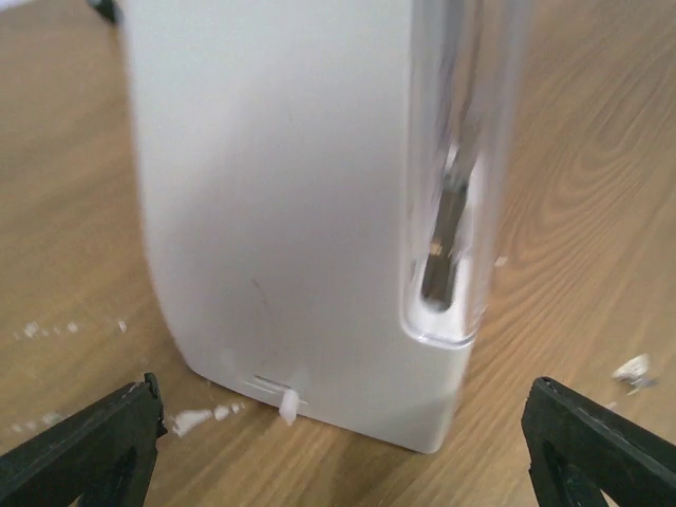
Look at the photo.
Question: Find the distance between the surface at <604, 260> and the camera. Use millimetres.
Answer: about 195 mm

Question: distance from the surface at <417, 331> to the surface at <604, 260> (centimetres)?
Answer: about 14 cm

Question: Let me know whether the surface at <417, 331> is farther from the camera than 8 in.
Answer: no

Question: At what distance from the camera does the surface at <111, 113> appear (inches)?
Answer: about 11 in

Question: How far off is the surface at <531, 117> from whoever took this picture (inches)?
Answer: about 10 in

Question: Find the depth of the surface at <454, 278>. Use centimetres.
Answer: about 11 cm

